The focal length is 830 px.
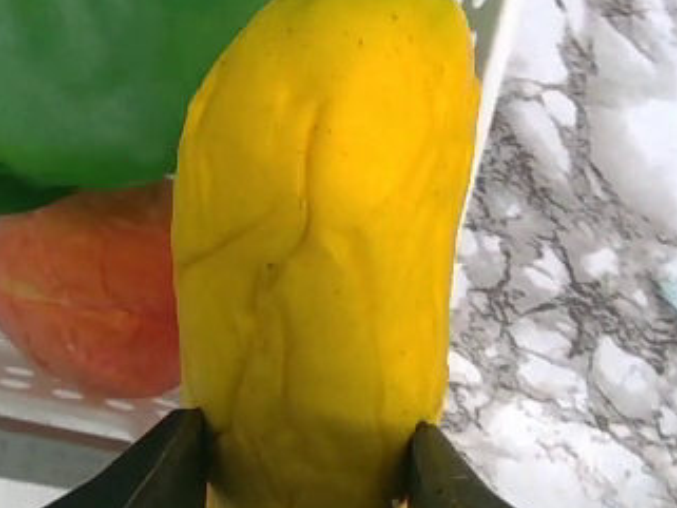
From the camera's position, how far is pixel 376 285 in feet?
0.39

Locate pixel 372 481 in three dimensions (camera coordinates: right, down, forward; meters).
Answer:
(0.006, 0.038, 0.134)

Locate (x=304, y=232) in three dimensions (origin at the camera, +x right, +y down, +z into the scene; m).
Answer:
(-0.005, -0.003, 0.115)

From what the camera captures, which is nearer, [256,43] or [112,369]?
[256,43]

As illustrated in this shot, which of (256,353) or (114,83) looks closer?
(256,353)

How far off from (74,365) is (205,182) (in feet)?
0.36

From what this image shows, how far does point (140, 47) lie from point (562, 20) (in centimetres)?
20.7

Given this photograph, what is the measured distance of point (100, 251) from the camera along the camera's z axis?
0.20 meters

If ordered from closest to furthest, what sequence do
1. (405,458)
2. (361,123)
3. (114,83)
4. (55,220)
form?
(361,123) → (405,458) → (114,83) → (55,220)

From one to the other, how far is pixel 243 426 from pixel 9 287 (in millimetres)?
103

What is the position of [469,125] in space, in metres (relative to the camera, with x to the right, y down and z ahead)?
(0.020, -0.019, 0.128)

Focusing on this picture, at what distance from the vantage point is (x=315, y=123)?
0.370ft

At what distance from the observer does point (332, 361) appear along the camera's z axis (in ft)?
0.40

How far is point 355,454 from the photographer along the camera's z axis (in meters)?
0.13

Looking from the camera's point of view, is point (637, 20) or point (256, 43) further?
point (637, 20)

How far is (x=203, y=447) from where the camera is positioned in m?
0.13

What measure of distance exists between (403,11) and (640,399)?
10.07 inches

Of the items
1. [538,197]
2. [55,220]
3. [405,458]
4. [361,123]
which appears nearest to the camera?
[361,123]

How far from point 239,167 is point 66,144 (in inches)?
2.11

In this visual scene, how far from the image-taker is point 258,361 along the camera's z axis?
0.12 meters

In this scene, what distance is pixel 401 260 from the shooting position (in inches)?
4.76

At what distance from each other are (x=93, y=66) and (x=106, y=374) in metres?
0.09

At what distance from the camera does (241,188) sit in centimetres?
11.7
